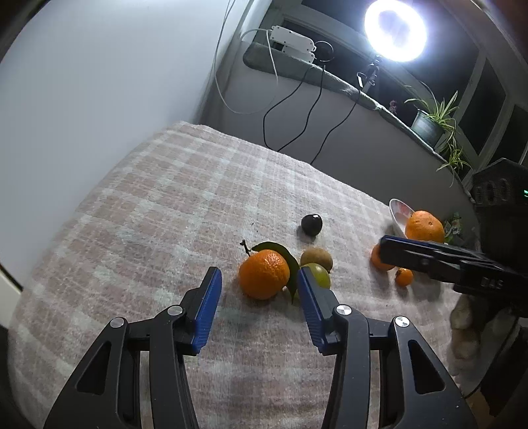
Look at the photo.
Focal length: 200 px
Side to side, the width of the dark plum @ <311, 224> is about 2.5 cm.
The distance between the camera and the green leaf @ <291, 263> comes out to 15.1 cm.
The distance between the camera and the tiny orange fruit @ <404, 276> comes out to 21.0 cm.
Of the dark plum @ <311, 224> and the kiwi @ <316, 259>, the camera is farther from the dark plum.
